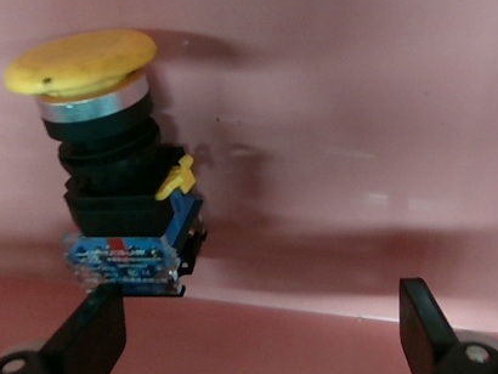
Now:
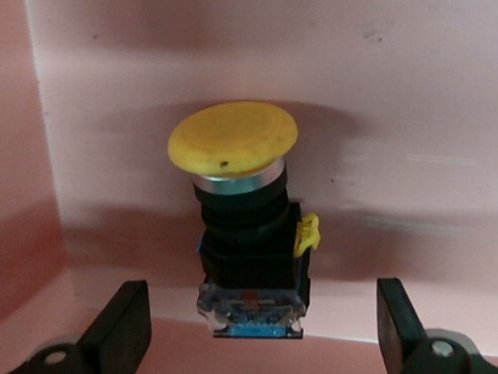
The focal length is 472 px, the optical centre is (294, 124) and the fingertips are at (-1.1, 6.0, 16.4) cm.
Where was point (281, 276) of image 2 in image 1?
[145, 221]
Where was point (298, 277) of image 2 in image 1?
[173, 226]
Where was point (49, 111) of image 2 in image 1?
out of view
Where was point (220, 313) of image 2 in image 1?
[89, 267]
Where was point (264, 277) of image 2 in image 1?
[127, 223]
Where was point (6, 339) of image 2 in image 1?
out of view
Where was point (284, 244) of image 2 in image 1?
[150, 186]
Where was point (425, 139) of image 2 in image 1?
[312, 67]
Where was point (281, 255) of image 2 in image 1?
[142, 196]
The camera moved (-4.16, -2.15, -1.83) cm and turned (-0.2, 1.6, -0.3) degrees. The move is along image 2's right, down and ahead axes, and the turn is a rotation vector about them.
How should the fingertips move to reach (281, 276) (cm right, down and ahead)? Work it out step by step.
Match in image 1: (145, 221)
Lens distortion: small
Without the rotation = (145, 221) rotated by (0.2, -1.6, 0.3) degrees = (130, 219)
Parallax in x = 130 − 281 = -151 px
Pixels from centre = 130 − 294 = -164 px
Depth = (focal length × move right − pixels from centre × move ahead) / parallax = (472 × (-4.16) − (-164) × (-1.83)) / (-151) = (-1963.52 − 300.12) / (-151) = -2263.64 / (-151) = 15.0 cm
Right of the camera = (x − centre x) × depth / focal length = (281 − 294) × 15.0 / 472 = -0.4 cm
Down from the camera = (y − centre y) × depth / focal length = (276 − 124) × 15.0 / 472 = 4.8 cm
From the fingertips = (right, down, depth) − fingertips = (-0.4, 4.8, 15.0) − (-1.1, 6.0, 16.4) = (0.7, -1.2, -1.4) cm
If I closed now, would that point be between the fingertips? maybe
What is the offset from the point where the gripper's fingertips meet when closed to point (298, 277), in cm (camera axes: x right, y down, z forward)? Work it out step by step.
Match in image 1: (173, 226)
Lens distortion: small
Without the rotation = (173, 226) rotated by (0.2, -1.6, 0.3) degrees = (158, 224)
Parallax in x = 158 − 298 = -140 px
Pixels from centre = 158 − 294 = -136 px
Depth = (focal length × move right − pixels from centre × move ahead) / parallax = (472 × (-4.16) − (-136) × (-1.83)) / (-140) = (-1963.52 − 248.88) / (-140) = -2212.4 / (-140) = 15.8 cm
Right of the camera = (x − centre x) × depth / focal length = (298 − 294) × 15.8 / 472 = 0.1 cm
Down from the camera = (y − centre y) × depth / focal length = (277 − 124) × 15.8 / 472 = 5.1 cm
From the fingertips = (right, down, depth) − fingertips = (0.1, 5.1, 15.8) − (-1.1, 6.0, 16.4) = (1.2, -0.9, -0.6) cm
If I closed now, would that point be between the fingertips? yes
